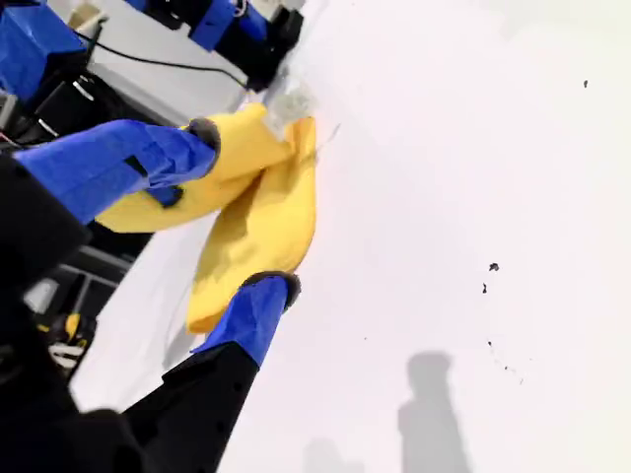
- Quick one: depth of the spot at (400, 109)?
[A] 55.7 cm
[B] 117.8 cm
[C] 12.4 cm
[D] 26.3 cm
- [D]
- Tell me how much more distant the spot at (485, 23) is than the spot at (560, 28).
[A] 4.5 cm
[B] 2.8 cm
- [A]
- I'm trying to tell which is farther from the camera, the spot at (540, 335) or the spot at (168, 310).
[A] the spot at (168, 310)
[B] the spot at (540, 335)
- [A]
- What's the range from the camera to the spot at (348, 398)?
[A] 30.1 cm
[B] 19.5 cm
[C] 12.7 cm
[D] 8.2 cm
- [B]
